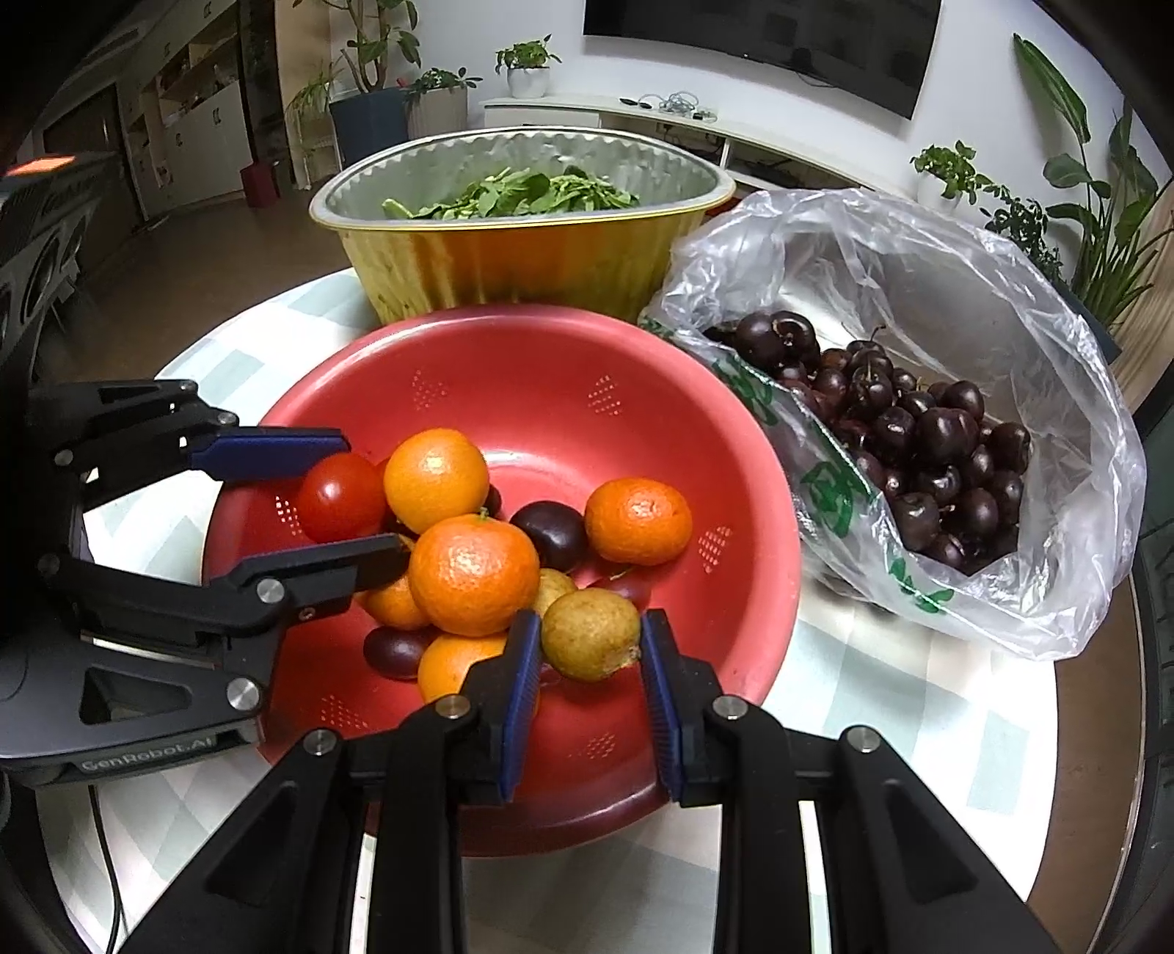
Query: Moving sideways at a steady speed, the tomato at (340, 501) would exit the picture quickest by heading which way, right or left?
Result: left
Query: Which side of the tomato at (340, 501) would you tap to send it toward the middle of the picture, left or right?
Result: left
